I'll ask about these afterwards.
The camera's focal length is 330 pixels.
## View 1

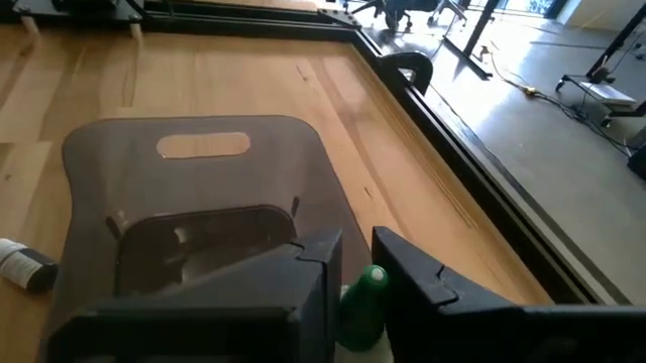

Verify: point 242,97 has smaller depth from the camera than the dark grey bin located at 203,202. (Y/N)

N

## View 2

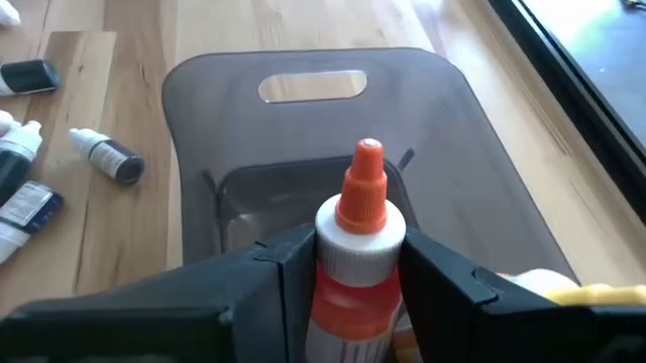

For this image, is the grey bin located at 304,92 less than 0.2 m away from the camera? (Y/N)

N

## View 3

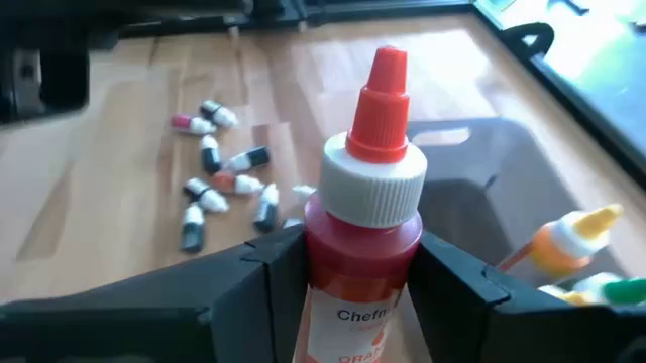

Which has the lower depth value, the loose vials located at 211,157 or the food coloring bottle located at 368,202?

The food coloring bottle

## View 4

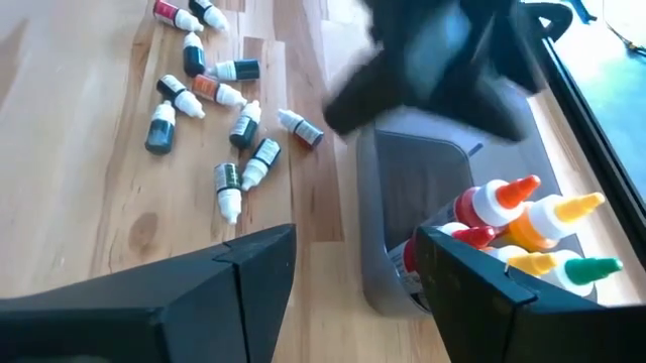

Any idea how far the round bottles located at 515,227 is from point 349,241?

0.124 m

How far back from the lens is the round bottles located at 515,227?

0.199 m

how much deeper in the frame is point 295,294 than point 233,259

0.176 m

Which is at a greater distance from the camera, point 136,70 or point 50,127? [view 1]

Point 136,70

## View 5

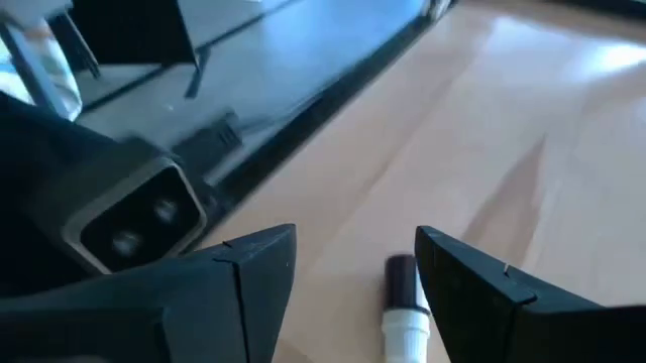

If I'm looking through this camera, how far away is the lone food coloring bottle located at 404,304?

0.130 m

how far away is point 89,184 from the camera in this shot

0.109 m

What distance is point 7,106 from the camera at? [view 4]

0.255 m

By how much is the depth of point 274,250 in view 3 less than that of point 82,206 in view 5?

0.028 m

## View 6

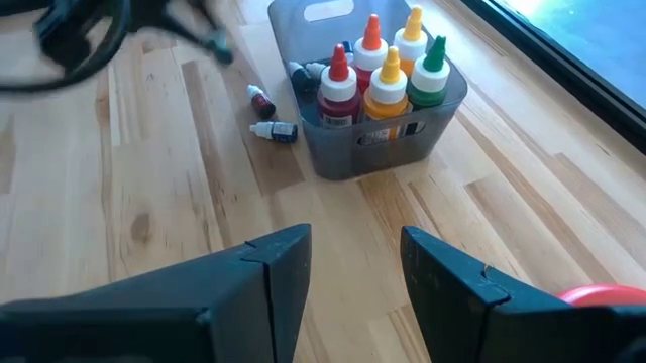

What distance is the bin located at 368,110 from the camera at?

0.241 m

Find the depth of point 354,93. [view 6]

0.241 m

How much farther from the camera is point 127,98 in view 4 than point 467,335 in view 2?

0.223 m

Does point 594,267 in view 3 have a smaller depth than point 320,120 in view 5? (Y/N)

N

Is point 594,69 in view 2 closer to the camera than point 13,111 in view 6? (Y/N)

N

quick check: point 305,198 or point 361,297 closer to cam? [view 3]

Point 361,297

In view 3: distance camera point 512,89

0.456 m

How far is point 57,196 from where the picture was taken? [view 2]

0.172 m

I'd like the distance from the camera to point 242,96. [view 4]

0.313 m

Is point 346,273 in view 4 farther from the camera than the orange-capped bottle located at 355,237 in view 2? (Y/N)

Y

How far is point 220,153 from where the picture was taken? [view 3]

0.362 m

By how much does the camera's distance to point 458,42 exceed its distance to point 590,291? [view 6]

0.185 m

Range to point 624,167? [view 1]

2.088 m

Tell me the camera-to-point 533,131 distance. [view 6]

0.341 m

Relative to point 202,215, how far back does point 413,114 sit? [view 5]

0.074 m

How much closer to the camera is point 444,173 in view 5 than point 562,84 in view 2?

0.100 m

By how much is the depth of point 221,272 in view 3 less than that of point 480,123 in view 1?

2.080 m

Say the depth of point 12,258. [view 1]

0.182 m

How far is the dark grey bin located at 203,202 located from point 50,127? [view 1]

0.166 m

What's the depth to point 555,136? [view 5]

0.207 m

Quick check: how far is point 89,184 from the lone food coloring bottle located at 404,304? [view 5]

0.123 m

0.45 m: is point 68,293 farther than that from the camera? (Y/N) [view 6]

N

